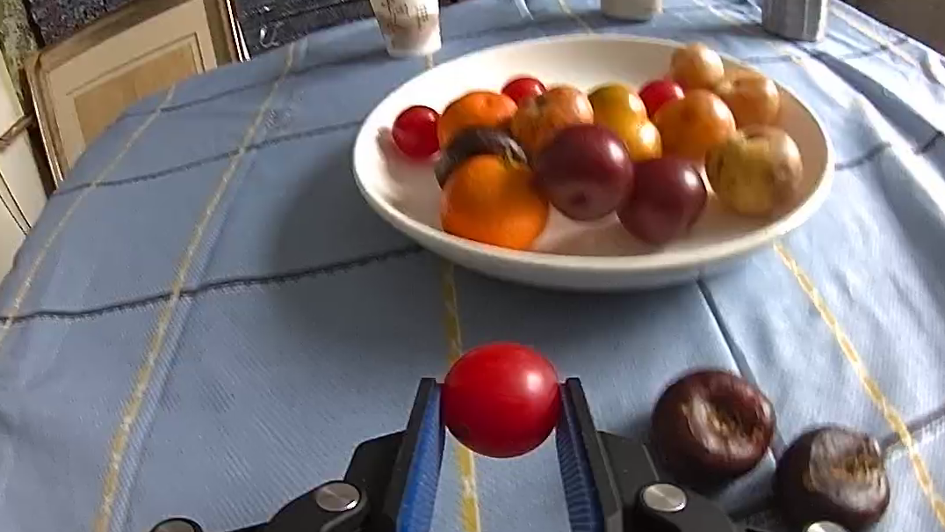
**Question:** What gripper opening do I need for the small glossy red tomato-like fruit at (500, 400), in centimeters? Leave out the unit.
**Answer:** 2.6

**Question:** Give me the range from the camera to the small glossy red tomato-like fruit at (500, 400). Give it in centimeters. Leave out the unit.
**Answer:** 10.9

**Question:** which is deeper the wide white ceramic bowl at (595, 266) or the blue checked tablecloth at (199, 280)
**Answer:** blue checked tablecloth

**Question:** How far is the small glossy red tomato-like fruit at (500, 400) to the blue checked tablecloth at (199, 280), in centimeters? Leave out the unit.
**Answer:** 23.1

